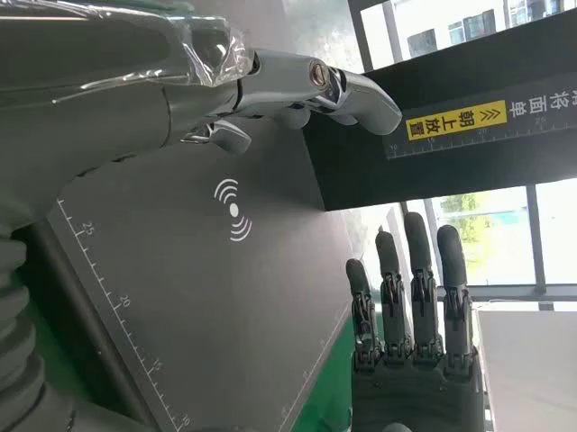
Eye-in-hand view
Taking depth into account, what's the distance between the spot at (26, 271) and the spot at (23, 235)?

2.0 cm

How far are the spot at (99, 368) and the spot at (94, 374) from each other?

0.6 cm

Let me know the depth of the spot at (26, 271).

20.7 cm

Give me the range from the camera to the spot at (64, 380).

22.2 cm

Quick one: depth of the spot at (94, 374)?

22.8 cm

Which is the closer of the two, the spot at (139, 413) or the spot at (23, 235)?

The spot at (23, 235)

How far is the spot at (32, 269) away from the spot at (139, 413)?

10.6 cm

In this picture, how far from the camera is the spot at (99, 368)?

22.6 cm

